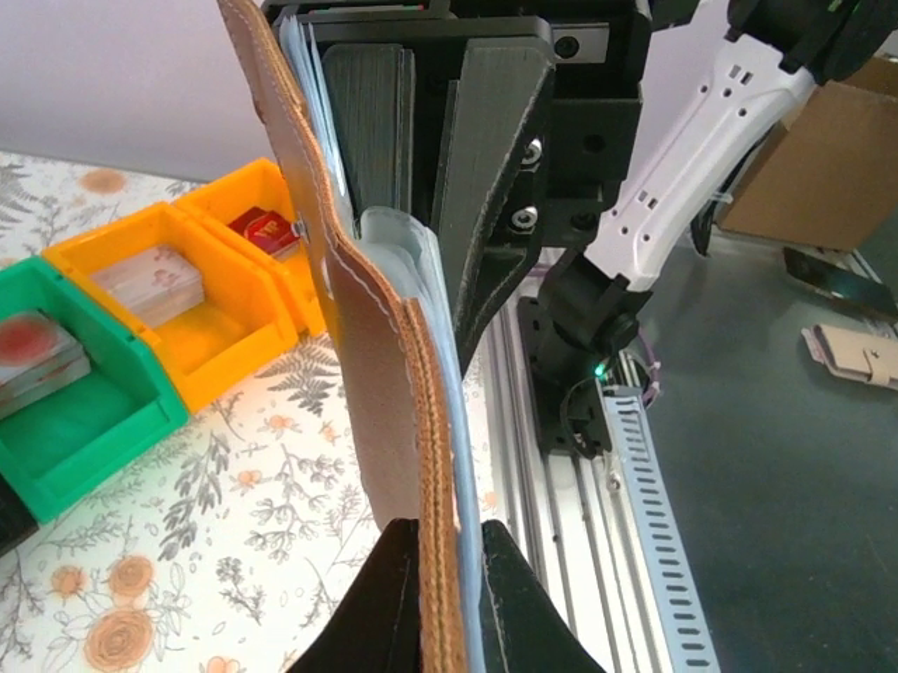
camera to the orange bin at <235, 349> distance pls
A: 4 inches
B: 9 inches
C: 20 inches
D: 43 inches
C
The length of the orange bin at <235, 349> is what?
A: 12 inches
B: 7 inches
B
